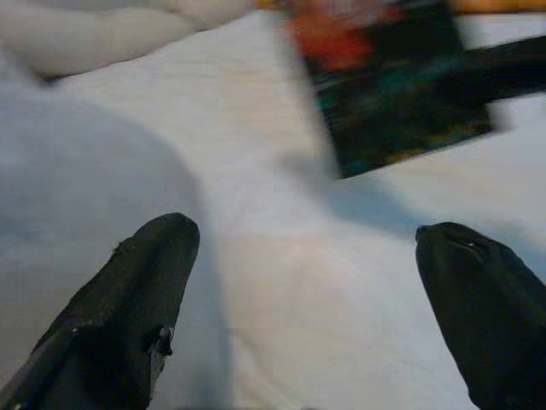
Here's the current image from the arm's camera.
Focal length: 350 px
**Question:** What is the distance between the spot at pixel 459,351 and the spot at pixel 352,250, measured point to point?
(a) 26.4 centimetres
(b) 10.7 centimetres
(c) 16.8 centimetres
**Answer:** a

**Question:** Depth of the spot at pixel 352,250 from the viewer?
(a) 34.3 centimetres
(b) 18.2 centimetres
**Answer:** a

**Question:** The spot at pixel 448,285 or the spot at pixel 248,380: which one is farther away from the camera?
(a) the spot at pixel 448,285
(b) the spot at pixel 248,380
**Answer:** b

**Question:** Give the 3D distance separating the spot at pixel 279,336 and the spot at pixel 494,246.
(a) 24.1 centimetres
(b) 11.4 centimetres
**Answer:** a

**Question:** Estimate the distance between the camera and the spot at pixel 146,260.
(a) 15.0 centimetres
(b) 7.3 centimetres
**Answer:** b

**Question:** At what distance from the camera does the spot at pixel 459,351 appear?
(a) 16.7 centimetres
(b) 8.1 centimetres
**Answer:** b

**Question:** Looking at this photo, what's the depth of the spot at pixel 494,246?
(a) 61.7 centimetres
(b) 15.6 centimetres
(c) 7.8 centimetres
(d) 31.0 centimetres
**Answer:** c

